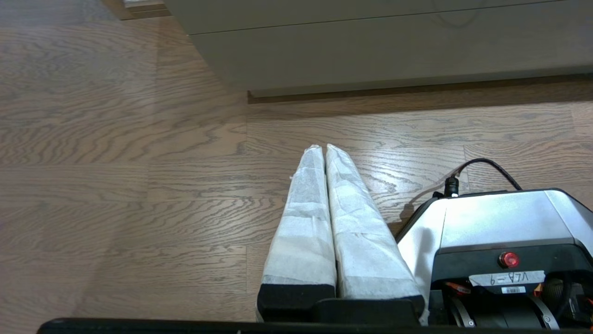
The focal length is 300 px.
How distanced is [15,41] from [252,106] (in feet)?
3.02

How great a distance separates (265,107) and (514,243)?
0.71 metres

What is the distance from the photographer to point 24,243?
0.93 meters

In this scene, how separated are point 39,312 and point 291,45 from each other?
3.450 ft

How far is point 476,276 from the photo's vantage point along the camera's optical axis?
561mm

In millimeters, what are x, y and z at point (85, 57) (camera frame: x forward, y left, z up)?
(1037, 738, 399)

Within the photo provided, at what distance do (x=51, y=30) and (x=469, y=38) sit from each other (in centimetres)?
134.8

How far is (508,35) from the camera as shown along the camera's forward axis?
62.4cm

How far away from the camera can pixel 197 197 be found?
0.90 meters

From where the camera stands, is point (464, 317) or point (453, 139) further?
point (453, 139)

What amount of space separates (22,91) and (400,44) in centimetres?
123.6

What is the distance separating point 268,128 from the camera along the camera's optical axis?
3.026 ft

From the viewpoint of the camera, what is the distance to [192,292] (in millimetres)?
847

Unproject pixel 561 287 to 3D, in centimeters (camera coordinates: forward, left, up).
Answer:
(55.0, -48.5, -21.1)

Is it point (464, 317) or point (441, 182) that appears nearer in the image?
point (464, 317)

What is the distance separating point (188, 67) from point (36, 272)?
2.586 ft

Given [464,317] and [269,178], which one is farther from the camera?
[269,178]

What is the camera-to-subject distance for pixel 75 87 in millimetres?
1014

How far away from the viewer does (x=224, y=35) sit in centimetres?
59.2

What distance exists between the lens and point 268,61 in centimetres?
69.9

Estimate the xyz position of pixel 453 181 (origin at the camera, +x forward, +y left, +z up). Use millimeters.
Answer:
(620, -322, -18)
